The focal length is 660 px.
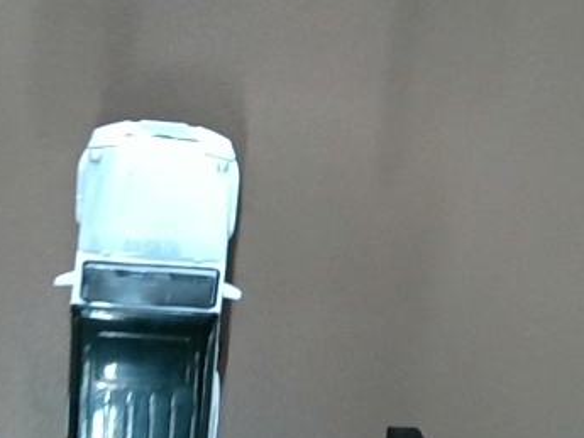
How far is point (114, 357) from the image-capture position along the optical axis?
0.194 metres

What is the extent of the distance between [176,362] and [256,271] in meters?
0.055

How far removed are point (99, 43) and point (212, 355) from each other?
0.109 m

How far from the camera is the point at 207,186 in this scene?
0.679 feet

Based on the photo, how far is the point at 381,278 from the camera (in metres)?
0.249

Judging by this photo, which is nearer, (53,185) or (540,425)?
(53,185)

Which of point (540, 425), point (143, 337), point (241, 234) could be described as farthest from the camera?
point (540, 425)

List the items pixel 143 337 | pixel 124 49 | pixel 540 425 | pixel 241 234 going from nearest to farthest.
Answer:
pixel 143 337 < pixel 124 49 < pixel 241 234 < pixel 540 425

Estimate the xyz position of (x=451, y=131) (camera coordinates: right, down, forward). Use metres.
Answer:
(0.056, -0.032, 0.239)

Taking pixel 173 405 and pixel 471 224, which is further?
pixel 471 224

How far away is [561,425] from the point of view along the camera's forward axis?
0.276 meters

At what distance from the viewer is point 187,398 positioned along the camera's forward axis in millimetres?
200

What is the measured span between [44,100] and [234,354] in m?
0.115

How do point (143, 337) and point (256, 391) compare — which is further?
point (256, 391)

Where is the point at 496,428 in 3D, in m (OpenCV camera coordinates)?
(0.081, 0.084, 0.272)

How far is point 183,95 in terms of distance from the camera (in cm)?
22.2

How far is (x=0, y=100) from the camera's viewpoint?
0.698ft

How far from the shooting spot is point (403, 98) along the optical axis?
234mm

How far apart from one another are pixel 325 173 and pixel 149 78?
0.070 metres

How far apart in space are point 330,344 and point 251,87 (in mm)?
101

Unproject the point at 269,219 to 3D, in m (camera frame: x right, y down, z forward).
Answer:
(-0.008, 0.000, 0.237)

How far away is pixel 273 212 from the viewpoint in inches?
9.33

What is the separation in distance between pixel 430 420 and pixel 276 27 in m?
0.163
